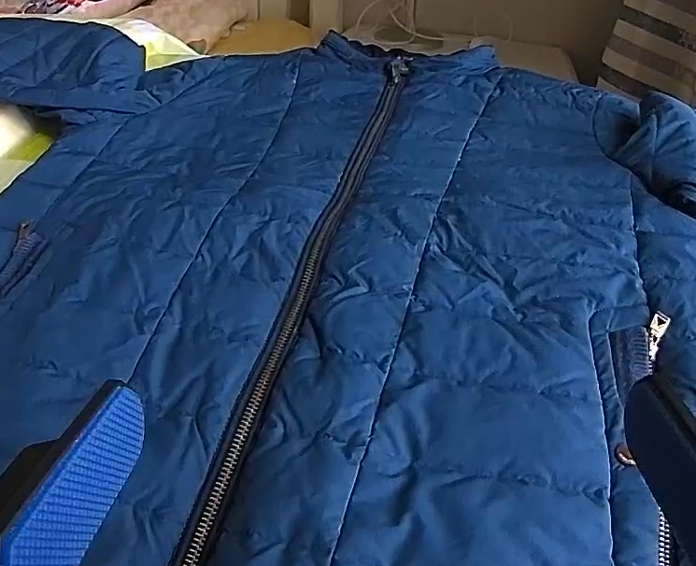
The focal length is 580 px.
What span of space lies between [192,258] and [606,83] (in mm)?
910

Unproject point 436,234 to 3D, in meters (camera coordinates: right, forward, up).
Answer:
(0.054, 0.346, 0.029)

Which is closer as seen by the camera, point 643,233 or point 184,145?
point 643,233

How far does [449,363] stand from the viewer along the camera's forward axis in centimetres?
26.7

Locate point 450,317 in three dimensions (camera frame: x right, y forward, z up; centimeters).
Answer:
(5.2, 29.2, -1.8)

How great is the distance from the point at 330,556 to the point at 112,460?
11.2cm

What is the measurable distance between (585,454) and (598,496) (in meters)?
0.021

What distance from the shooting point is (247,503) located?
208mm

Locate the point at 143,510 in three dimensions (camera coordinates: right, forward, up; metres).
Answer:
(-0.082, 0.209, -0.092)

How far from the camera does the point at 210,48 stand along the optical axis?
109.8cm

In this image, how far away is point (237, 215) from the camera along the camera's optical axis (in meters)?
0.355

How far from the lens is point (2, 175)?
1.435ft

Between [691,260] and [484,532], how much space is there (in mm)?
234

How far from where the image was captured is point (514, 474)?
0.218 metres

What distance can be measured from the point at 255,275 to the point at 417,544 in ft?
0.582

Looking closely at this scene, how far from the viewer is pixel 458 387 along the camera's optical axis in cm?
25.5

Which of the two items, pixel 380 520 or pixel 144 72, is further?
pixel 144 72

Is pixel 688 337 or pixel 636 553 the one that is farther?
pixel 688 337

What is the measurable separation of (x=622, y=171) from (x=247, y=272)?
0.959 feet

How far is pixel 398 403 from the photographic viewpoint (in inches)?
9.69

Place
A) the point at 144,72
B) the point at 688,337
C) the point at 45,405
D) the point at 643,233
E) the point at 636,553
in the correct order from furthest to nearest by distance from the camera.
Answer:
the point at 144,72 → the point at 643,233 → the point at 688,337 → the point at 45,405 → the point at 636,553

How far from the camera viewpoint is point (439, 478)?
0.709ft

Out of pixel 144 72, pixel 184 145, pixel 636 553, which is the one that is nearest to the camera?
pixel 636 553
